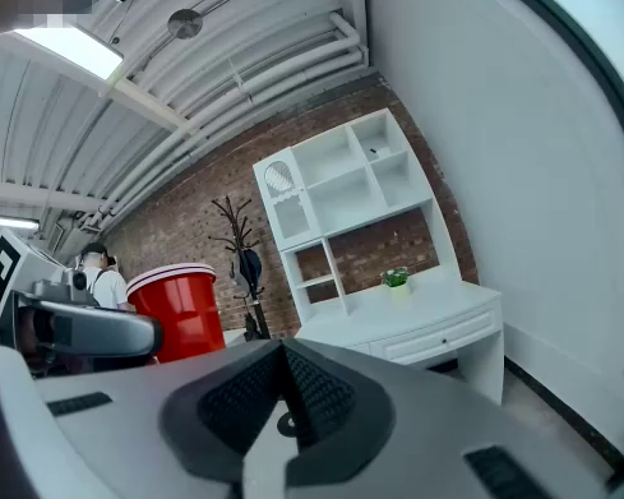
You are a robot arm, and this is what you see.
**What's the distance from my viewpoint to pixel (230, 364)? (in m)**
0.075 meters

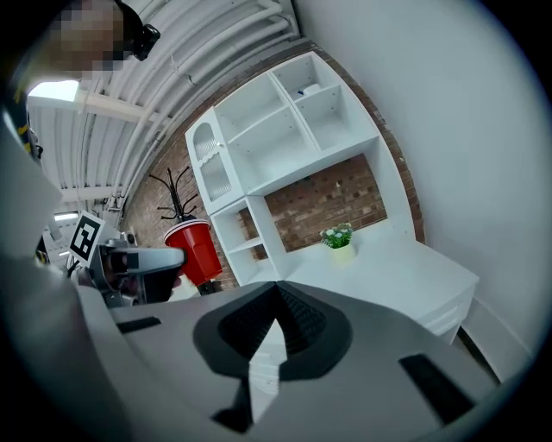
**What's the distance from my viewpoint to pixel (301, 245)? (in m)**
0.935 meters

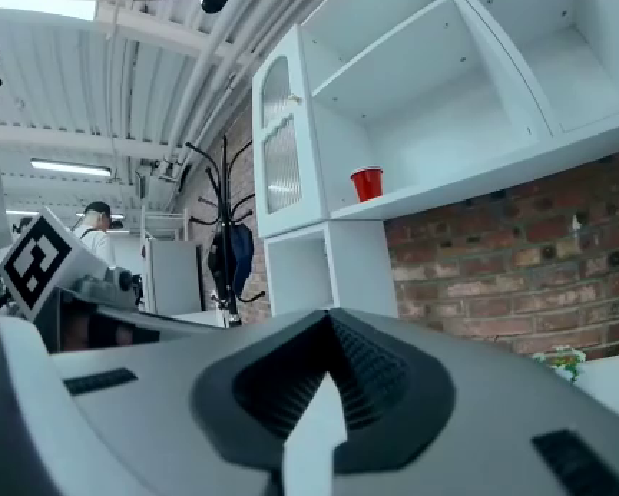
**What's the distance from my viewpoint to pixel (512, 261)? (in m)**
0.415 meters

